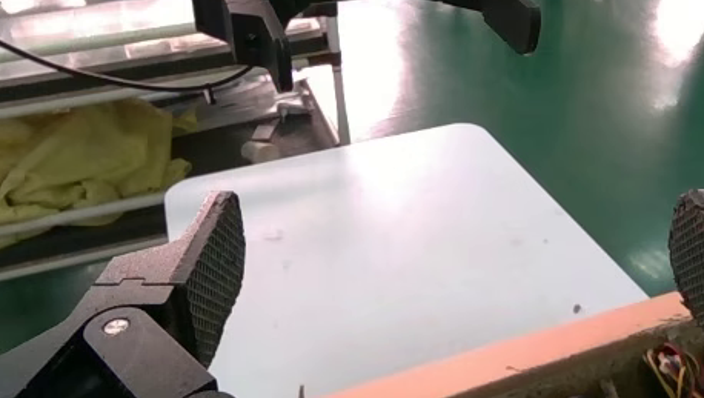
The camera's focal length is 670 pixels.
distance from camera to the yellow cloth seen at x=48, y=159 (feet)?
5.2 ft
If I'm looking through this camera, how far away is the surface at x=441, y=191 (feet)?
3.6 ft
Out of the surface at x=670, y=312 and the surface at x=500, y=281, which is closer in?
the surface at x=670, y=312
